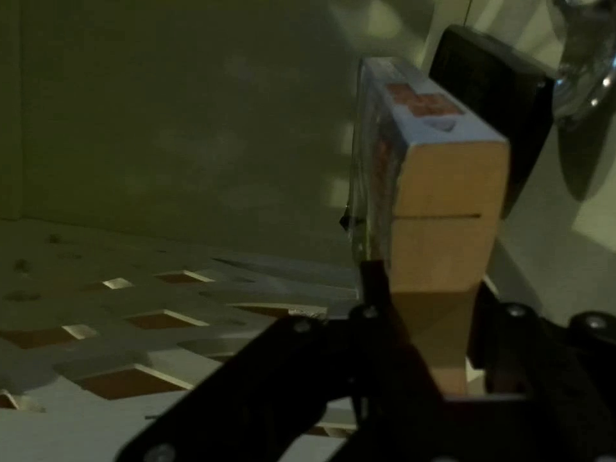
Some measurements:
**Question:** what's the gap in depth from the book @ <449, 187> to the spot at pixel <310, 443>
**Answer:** 8.5 cm

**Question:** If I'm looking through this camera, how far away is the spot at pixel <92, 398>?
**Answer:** 21.4 cm

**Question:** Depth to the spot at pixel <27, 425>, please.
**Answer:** 19.3 cm

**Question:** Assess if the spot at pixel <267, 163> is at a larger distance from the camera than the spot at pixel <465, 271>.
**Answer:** Yes

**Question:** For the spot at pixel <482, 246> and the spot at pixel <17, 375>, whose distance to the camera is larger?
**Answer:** The spot at pixel <17, 375>

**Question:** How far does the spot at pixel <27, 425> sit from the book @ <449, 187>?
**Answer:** 18.7 cm

